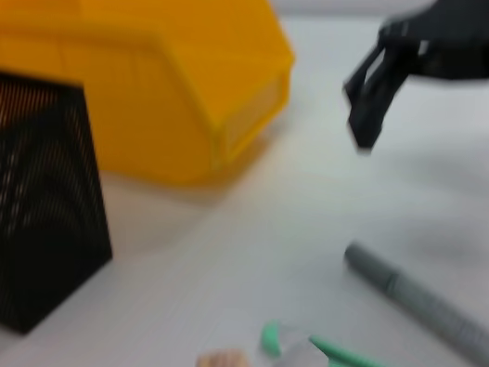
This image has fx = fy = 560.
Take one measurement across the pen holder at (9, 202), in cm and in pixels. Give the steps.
Physical span ≈ 13.9 cm
Edges: (19, 75), (19, 332)
Span in the image = 332 - 75 = 257 px
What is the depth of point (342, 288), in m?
0.315
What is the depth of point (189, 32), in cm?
48.9
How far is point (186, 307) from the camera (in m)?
0.308
